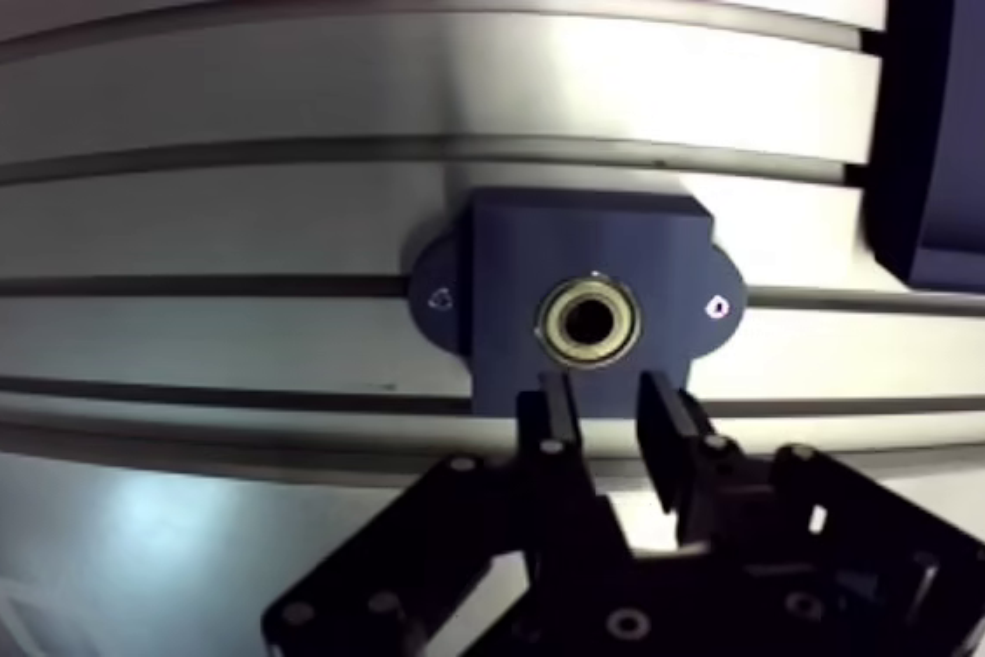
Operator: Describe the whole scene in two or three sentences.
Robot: A black two-fingered gripper reaches in from the bottom of the view over a silver metal surface with long parallel slots. In front of it is a dark blue block with rounded tabs on both sides and a metal ring set in its face. Part of another dark blue object is visible at the upper right.
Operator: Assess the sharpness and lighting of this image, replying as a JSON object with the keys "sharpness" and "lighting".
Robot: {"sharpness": "slightly soft", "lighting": "uneven, with bright reflections and dark shadows"}
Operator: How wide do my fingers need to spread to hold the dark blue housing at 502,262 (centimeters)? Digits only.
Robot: 6.6
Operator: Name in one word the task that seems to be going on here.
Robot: Assembly
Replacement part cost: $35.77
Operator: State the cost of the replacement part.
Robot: It costs $35.77.
